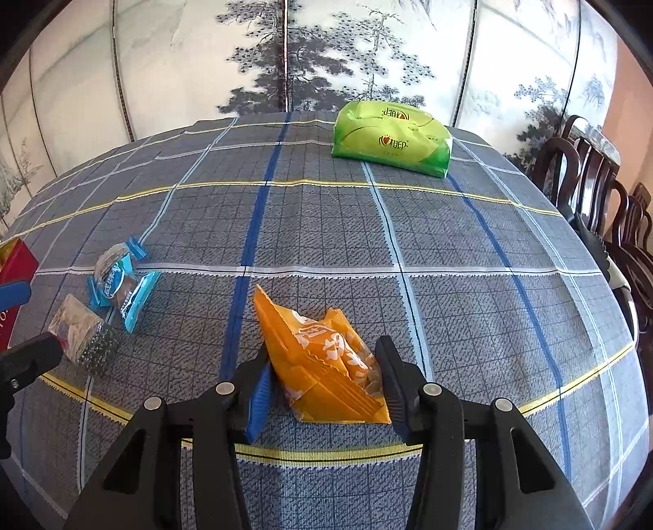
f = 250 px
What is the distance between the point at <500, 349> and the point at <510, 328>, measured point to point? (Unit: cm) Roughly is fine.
About 2 cm
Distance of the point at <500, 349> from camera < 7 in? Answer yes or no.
Yes
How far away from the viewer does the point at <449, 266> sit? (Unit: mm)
About 168 mm
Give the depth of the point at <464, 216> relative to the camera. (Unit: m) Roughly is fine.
About 0.21 m
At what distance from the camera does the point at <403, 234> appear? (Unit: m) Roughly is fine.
About 0.19 m
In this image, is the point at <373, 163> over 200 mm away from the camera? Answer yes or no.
Yes
